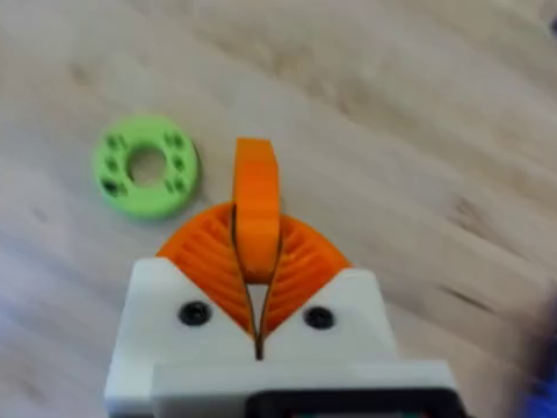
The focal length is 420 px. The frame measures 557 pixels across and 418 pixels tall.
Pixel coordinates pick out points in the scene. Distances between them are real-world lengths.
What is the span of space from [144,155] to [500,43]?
1.283 feet

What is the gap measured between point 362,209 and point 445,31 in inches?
8.53

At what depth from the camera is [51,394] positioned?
1.122ft

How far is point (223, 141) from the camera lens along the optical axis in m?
0.40

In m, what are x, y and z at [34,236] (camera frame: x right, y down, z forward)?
(-0.216, 0.024, 0.362)

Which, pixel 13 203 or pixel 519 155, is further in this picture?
pixel 519 155

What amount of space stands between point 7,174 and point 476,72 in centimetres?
47.3

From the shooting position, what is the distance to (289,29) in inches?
16.97

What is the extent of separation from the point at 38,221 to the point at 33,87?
0.13 m

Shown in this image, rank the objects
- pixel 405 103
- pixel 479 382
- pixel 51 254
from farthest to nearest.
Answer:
pixel 405 103 > pixel 479 382 > pixel 51 254

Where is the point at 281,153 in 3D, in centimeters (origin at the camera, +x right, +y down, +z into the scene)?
(0.2, -5.3, 41.1)

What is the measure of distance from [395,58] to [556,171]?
0.20m

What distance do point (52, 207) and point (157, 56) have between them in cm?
17.4

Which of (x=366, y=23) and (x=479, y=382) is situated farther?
(x=366, y=23)

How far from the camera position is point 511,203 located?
0.44m

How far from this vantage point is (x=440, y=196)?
42.6 cm

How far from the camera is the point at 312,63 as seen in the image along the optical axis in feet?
1.41

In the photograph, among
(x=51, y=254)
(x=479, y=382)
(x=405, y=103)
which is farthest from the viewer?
(x=405, y=103)

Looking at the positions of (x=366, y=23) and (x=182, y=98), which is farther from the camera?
(x=366, y=23)

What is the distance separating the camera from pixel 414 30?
0.45 meters

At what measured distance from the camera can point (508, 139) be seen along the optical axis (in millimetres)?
449

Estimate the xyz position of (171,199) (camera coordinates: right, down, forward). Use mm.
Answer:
(-94, -9, 365)

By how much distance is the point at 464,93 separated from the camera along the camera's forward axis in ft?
1.48
